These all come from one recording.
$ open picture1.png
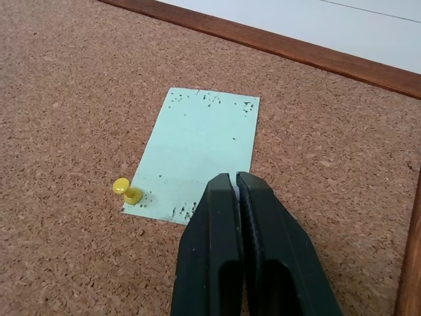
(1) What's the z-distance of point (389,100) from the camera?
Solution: 14 cm
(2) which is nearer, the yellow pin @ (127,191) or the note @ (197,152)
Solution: The yellow pin
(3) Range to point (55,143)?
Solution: 13 cm
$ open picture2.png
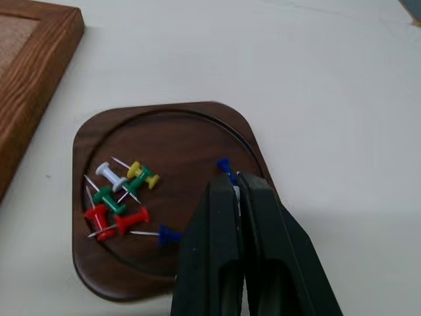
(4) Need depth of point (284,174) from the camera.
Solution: 15 cm
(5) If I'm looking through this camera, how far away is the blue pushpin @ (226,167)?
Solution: 14 cm
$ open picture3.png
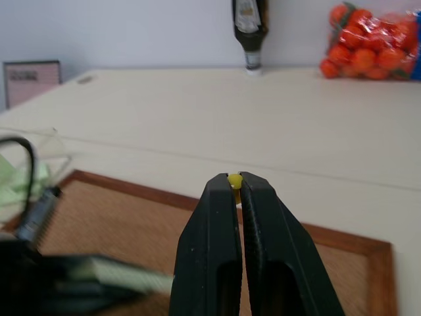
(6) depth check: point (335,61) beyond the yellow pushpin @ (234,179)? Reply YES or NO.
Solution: YES
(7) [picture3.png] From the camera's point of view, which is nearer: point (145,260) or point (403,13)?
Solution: Point (145,260)
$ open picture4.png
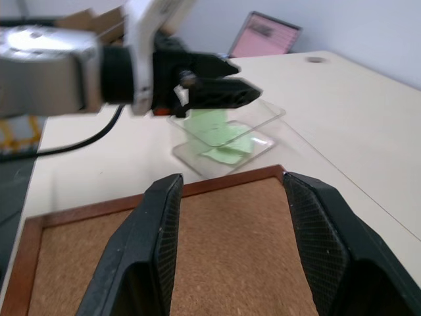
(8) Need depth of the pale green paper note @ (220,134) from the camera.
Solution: 39 cm
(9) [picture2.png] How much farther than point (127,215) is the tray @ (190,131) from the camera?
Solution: 3 cm
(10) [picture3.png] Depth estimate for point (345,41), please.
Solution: 51 cm
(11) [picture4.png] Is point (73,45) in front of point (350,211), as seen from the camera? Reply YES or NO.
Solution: NO
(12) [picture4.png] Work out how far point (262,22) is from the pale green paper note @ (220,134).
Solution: 93 cm
